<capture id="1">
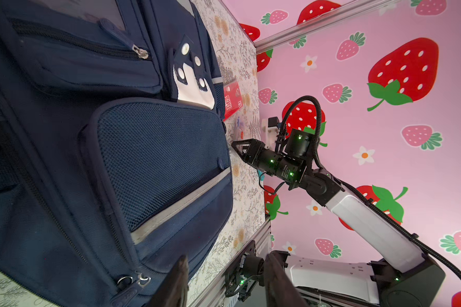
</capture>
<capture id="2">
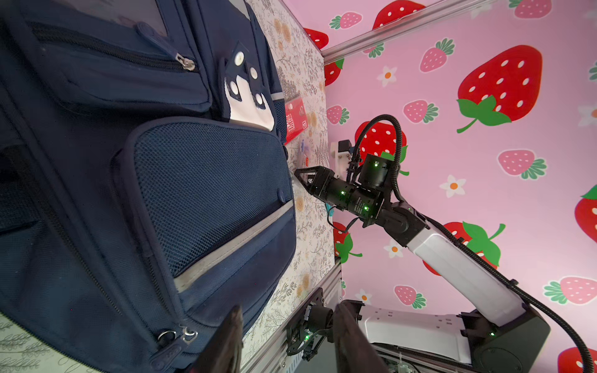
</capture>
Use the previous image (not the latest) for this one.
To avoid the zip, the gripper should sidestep right.
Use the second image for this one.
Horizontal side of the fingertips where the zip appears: left
